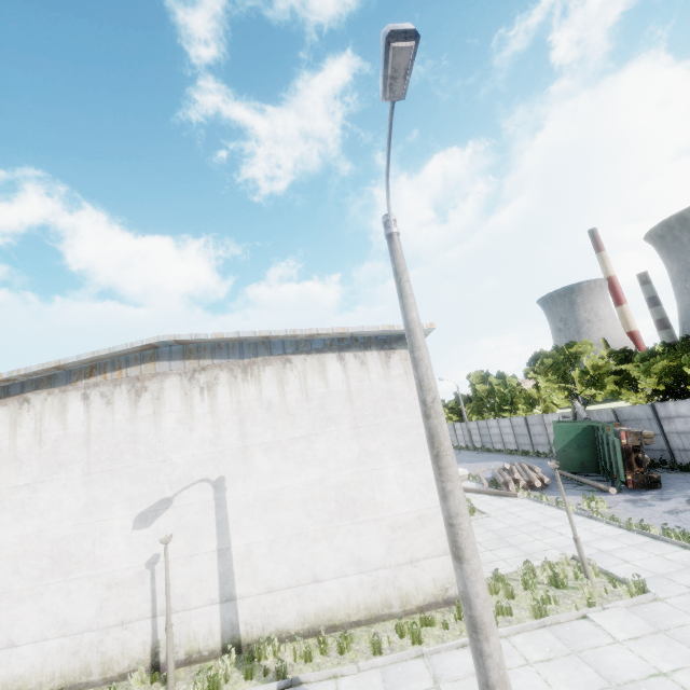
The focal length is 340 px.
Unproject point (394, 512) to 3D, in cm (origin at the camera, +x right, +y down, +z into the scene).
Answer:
(146, 500, 1029)

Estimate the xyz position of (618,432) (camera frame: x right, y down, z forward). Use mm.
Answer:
(14210, 4568, 17938)

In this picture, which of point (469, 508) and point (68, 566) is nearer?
point (68, 566)

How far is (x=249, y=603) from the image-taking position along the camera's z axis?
9.51m

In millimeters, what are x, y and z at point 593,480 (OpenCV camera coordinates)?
(14451, 7868, 20062)

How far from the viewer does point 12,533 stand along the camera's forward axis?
9.64 metres

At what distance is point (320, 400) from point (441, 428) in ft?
19.8

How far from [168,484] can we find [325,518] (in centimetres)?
471

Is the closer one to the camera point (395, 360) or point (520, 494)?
point (395, 360)

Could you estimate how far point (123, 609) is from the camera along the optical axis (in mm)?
9320

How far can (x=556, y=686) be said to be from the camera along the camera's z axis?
645 cm

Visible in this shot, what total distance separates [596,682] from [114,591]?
11.4 m

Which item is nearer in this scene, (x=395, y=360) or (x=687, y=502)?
(x=395, y=360)

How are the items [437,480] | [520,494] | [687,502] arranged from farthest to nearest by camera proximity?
1. [520,494]
2. [687,502]
3. [437,480]

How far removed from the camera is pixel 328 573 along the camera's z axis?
9.80 m

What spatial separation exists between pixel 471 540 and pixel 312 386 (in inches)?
271

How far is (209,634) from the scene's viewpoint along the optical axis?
9281mm

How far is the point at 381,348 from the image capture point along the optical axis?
11.6 m

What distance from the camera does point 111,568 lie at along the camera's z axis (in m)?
9.55

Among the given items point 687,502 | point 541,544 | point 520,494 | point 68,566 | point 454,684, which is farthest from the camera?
point 520,494

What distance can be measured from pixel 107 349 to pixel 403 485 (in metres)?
9.91

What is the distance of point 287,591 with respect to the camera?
9.63m

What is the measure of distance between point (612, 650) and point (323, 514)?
6.97 m
